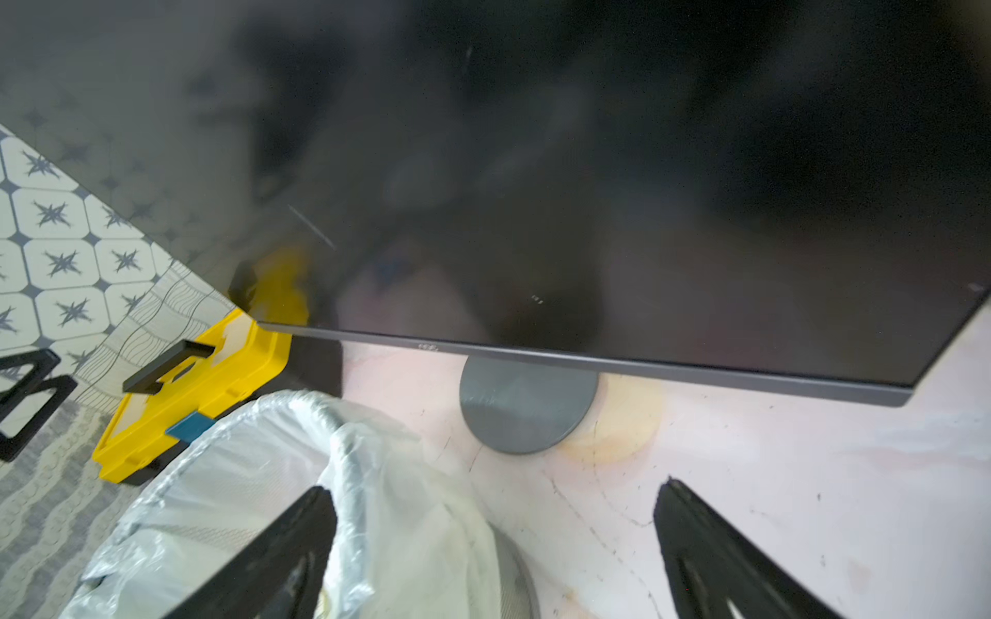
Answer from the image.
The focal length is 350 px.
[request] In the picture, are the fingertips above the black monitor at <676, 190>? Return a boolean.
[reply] false
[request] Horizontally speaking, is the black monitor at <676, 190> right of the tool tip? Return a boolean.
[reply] true
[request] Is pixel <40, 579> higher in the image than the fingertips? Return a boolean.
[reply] false
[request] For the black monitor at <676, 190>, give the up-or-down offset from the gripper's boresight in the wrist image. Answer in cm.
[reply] 6.4 cm up
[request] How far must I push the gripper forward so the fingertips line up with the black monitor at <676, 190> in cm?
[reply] roughly 7.7 cm
